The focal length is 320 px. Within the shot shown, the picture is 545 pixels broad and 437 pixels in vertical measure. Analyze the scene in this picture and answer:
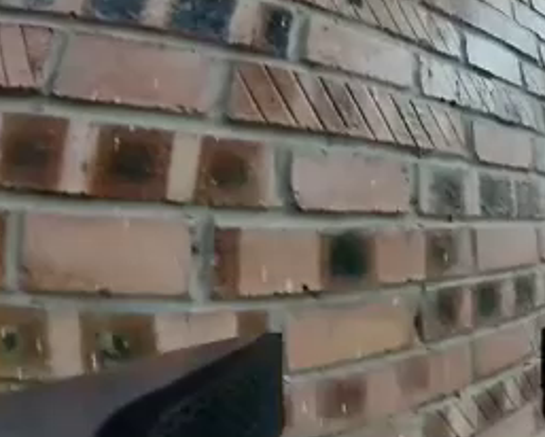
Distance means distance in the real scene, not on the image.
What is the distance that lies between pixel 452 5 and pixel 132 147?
0.365 m

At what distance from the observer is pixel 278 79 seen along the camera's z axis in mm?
241

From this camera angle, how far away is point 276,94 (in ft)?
0.790

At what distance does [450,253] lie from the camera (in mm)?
267

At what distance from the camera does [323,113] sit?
0.247 m

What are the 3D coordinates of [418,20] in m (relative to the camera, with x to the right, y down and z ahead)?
(0.139, -0.211, 0.274)

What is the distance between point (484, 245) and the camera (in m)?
0.278

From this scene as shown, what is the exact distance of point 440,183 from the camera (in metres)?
0.269

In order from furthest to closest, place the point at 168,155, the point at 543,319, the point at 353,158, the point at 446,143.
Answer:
the point at 543,319
the point at 446,143
the point at 353,158
the point at 168,155

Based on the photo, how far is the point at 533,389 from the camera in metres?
0.286

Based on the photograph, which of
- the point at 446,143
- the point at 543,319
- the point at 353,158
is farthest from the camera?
the point at 543,319

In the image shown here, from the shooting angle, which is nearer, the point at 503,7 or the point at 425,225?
the point at 425,225

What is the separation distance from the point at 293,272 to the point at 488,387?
9.76 inches

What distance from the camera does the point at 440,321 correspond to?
0.261 meters

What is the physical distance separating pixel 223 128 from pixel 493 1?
0.406 m

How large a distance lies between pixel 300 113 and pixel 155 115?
0.336 feet

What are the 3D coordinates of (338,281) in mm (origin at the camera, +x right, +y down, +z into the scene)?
(48, 48, 243)

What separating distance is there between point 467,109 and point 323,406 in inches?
12.39

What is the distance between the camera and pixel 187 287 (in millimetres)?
223

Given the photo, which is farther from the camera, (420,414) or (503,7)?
(503,7)

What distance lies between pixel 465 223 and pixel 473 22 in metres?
0.260

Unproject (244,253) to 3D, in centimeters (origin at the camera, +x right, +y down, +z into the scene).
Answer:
(-1.9, 2.4, 23.1)

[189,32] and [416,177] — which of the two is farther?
[416,177]
